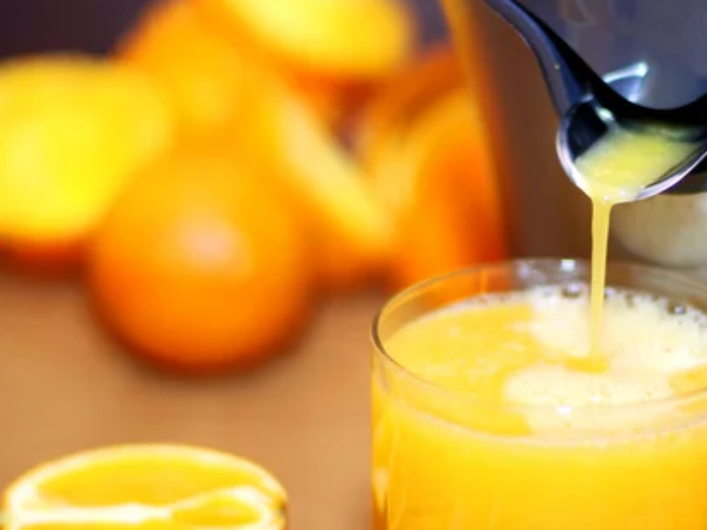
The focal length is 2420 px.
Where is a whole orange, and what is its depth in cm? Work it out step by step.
Pixel: (203, 264)
Edges: (105, 221), (308, 308)
Apparent span = √((308 - 105)² + (308 - 221)²) = 221 px
Physical span ≈ 6.5 cm
Distance = focal length · physical span / apparent span = 2420 · 6.5 / 221 = 71.2 cm
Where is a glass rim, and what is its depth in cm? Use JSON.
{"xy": [584, 271], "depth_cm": 59.7}
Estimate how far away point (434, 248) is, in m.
0.745
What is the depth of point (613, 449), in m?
0.531
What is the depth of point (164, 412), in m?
0.705
